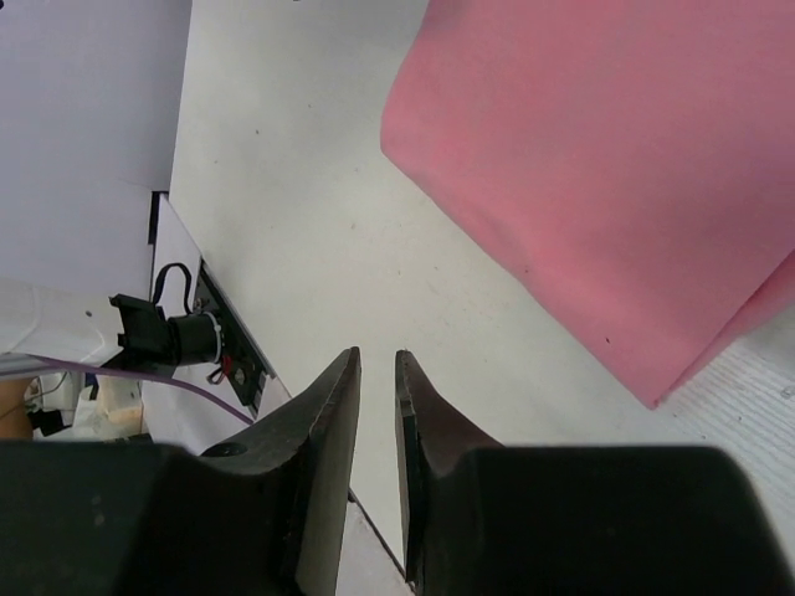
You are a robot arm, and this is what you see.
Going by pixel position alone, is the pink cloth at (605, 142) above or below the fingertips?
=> above
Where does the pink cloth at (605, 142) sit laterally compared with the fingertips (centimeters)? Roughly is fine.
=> 11 centimeters to the right
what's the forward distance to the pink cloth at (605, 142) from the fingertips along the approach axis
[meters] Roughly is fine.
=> 0.13 meters
